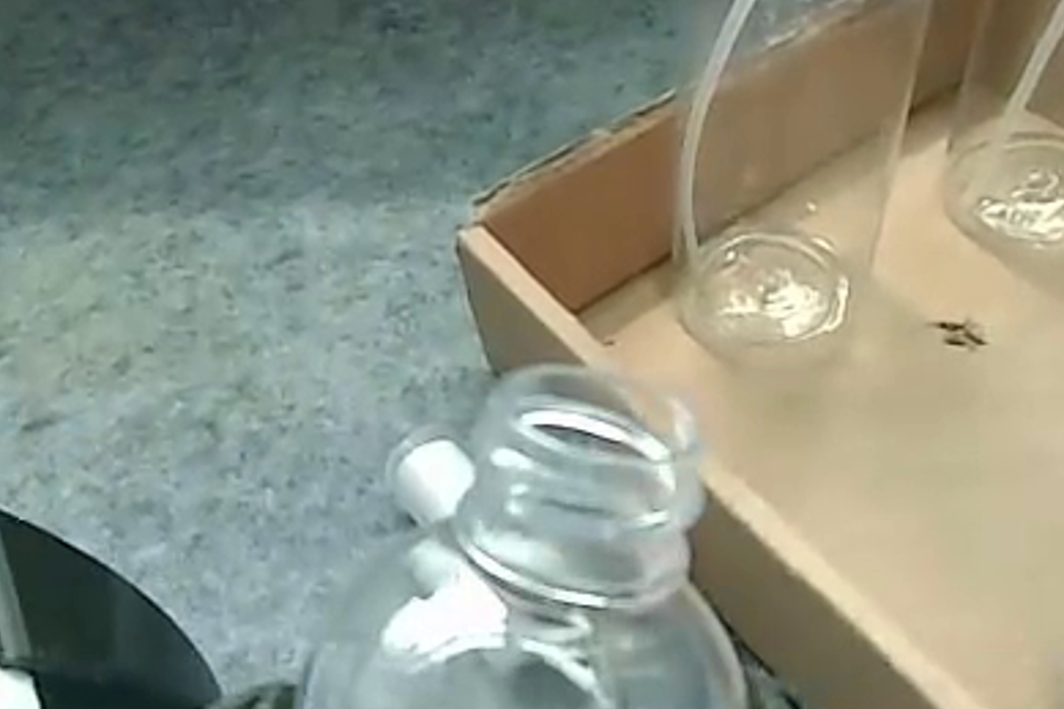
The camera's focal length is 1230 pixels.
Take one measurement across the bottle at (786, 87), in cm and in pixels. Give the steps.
Real size ≈ 3.9 cm
Endpoints: (685, 83), (909, 93)
Size in pixels = sqrt((909 - 685)^2 + (93 - 83)^2) = 224 px
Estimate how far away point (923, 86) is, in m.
0.294
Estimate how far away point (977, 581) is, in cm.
22.8
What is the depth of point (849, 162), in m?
0.227
